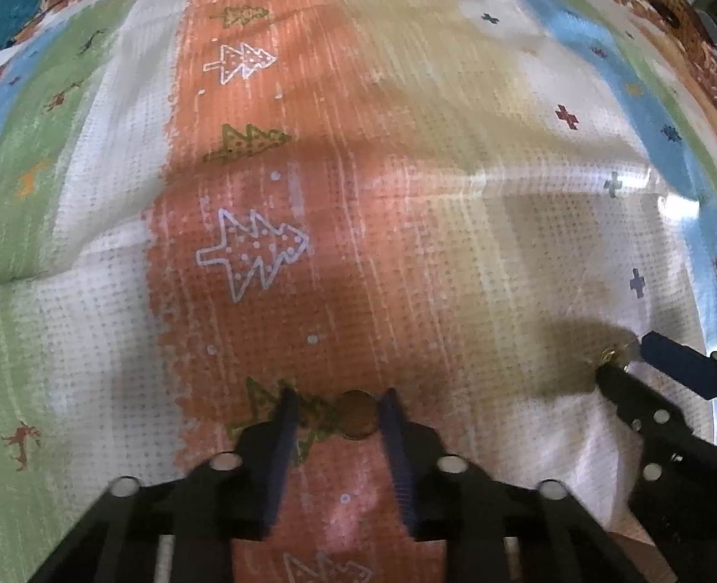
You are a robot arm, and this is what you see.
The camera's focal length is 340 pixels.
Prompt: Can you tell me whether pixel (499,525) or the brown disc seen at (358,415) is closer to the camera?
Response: pixel (499,525)

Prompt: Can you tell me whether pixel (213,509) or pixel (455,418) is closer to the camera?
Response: pixel (213,509)

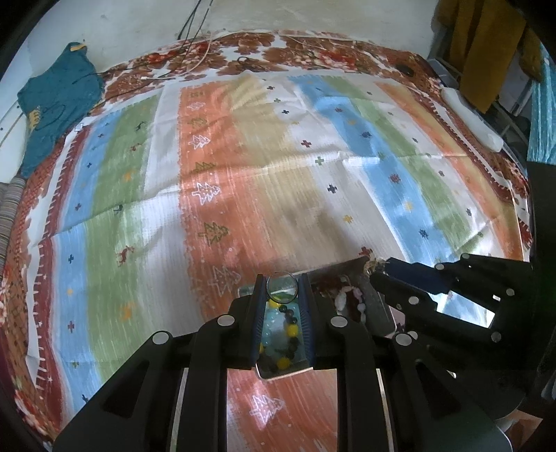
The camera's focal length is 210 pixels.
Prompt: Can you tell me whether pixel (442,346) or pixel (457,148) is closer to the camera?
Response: pixel (442,346)

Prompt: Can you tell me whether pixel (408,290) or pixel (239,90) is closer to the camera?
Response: pixel (408,290)

